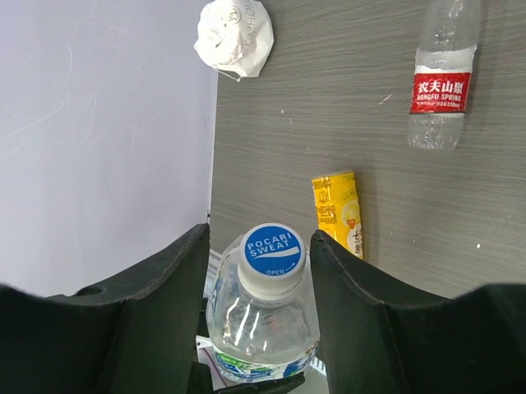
After mirroring the image horizontally, which of the two has the larger x coordinate, the blue-white label seen at (273, 249) or the red label seen at (437, 92)?
Answer:
the blue-white label
Reading the image from its top edge downward, does the red label seen at (437, 92) come after the blue-white label seen at (273, 249)?
Answer:
no
Which item needs a wide doorway for the arm to carry it through, the blue-white label seen at (273, 249) or the red label seen at (437, 92)?
Answer:
the red label
Going by the picture, should the red label seen at (437, 92) be shifted left or right to make it less off-centre?
Answer:
left
In a camera coordinate system whose z axis points into the scene, would the red label seen at (437, 92) sit at a lower z than the blue-white label seen at (273, 249)?
Answer:
no
Suppose a lens blur is added that grows stronger with distance from the camera. Which of the blue-white label seen at (273, 249) or the red label seen at (437, 92) would be more blurred?
Answer:
the red label
